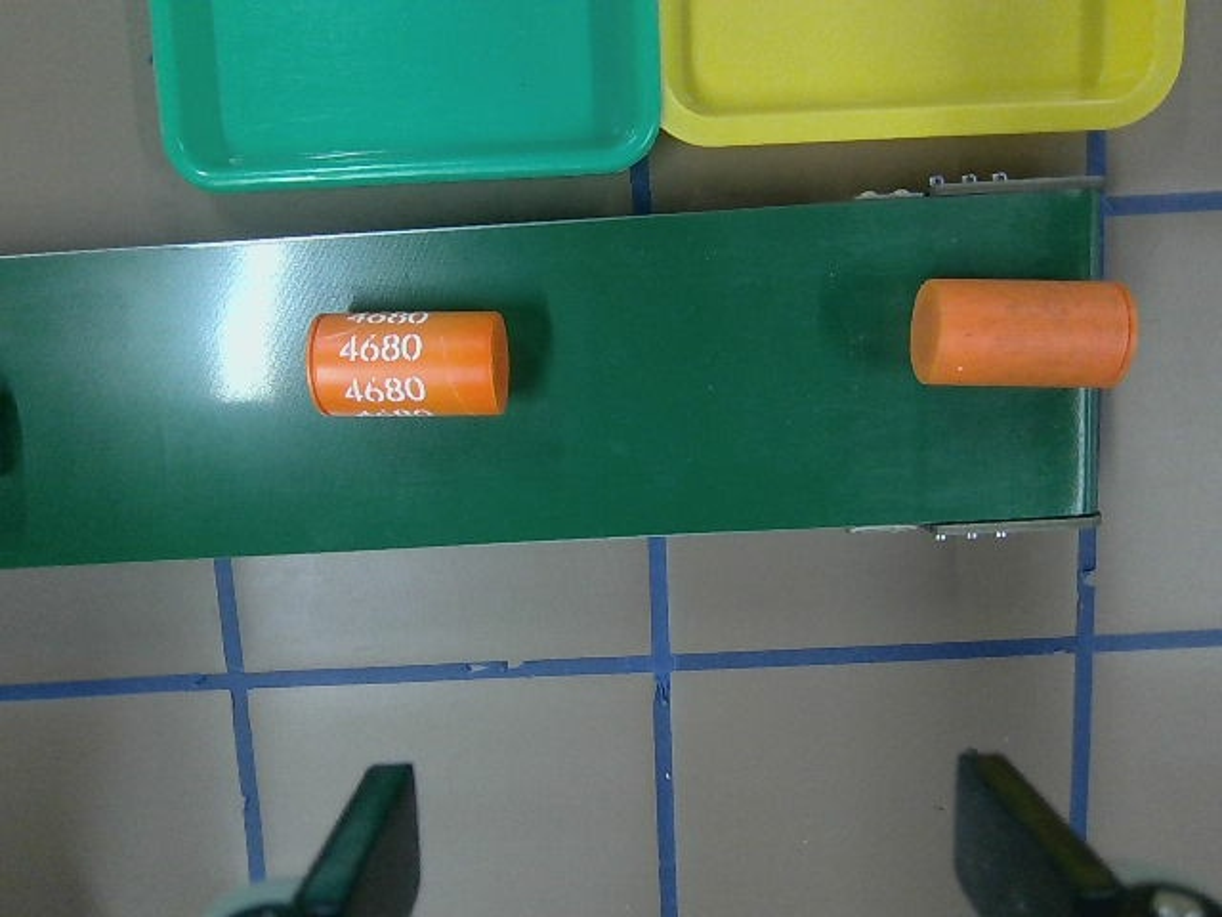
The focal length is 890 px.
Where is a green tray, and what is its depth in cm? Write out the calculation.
Position in the image: (715, 381)
Endpoints: (541, 223), (556, 538)
Size in pixels = sqrt((556 - 541)^2 + (538 - 223)^2) = 315 px
Physical size: about 14.7 cm
Depth = focal length * physical size / size in pixels = 890 * 14.7 / 315 = 41.5 cm
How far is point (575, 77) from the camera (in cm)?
45.4
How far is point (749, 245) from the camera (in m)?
0.405
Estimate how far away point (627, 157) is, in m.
0.433
